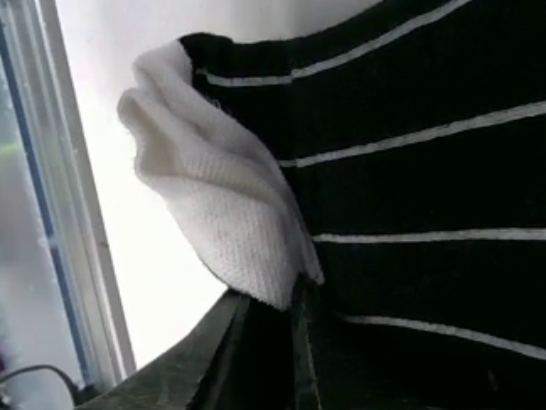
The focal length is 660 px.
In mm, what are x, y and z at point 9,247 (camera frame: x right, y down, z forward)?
(-187, 30, 477)

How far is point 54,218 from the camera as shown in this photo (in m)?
0.342

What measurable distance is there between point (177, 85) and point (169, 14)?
2.00 inches

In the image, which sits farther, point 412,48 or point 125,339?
point 125,339

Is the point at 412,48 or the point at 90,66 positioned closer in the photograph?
the point at 412,48

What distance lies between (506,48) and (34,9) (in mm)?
238

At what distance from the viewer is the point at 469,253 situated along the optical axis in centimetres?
9.8

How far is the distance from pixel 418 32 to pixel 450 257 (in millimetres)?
34

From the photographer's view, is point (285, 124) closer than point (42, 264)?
Yes

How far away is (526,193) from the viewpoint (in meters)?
0.087

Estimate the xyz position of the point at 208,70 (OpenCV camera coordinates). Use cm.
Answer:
(-1.3, -2.7, 13.6)

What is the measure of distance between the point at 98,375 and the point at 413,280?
11.21 inches

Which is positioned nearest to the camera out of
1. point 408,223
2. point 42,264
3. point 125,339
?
point 408,223

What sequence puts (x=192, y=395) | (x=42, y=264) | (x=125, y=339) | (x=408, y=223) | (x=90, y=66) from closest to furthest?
(x=192, y=395) → (x=408, y=223) → (x=90, y=66) → (x=125, y=339) → (x=42, y=264)

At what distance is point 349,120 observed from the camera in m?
0.114

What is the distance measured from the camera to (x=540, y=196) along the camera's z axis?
85 mm

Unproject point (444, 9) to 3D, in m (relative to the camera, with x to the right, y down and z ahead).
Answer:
(0.024, -0.027, 0.092)

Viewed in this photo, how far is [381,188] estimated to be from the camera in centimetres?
11.1

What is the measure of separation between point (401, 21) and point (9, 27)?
261 mm

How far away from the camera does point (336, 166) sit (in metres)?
0.120

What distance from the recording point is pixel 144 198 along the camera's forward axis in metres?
0.232

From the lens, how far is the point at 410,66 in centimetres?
10.0
